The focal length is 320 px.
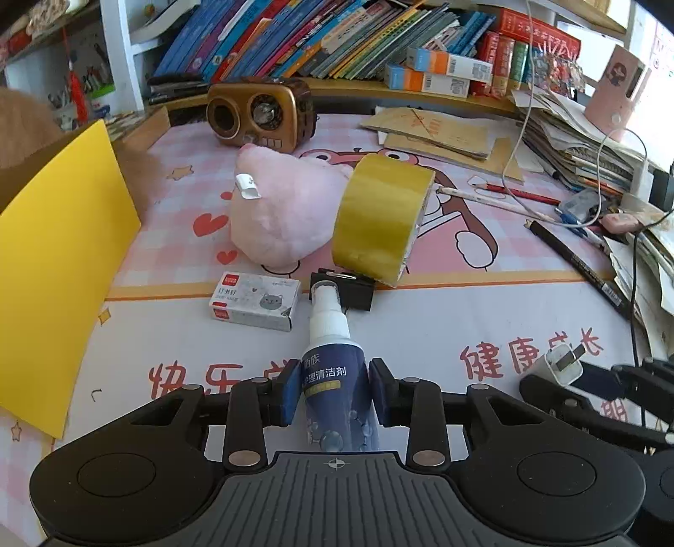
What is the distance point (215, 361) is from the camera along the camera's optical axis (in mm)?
178

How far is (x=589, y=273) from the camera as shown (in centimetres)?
22.7

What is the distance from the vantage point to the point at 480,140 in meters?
0.39

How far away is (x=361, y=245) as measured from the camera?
0.17m

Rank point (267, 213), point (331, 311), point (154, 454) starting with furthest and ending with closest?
1. point (267, 213)
2. point (331, 311)
3. point (154, 454)

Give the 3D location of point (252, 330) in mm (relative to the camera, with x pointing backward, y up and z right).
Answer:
(-193, -25, -55)

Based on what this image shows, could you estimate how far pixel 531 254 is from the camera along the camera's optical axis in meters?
0.25

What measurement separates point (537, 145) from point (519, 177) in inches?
4.84

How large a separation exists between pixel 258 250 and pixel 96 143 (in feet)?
0.54

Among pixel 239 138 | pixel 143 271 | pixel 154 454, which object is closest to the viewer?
pixel 154 454

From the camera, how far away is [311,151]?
1.151 feet

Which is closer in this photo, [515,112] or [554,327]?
[554,327]

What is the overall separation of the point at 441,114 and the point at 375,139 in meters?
0.17

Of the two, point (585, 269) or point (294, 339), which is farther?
point (585, 269)

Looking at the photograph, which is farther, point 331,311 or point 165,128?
point 165,128

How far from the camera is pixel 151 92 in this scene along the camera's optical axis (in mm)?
414

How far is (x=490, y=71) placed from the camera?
1.322 feet

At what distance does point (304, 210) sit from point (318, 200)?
0.01 metres

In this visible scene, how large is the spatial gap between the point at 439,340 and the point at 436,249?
0.284 ft

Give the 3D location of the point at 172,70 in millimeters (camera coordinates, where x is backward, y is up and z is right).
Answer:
(-420, 414, -311)

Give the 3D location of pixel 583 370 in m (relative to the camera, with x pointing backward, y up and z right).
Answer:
(-0.145, -0.049, 0.150)

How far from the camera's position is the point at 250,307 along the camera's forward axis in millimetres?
186

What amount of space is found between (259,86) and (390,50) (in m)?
0.30
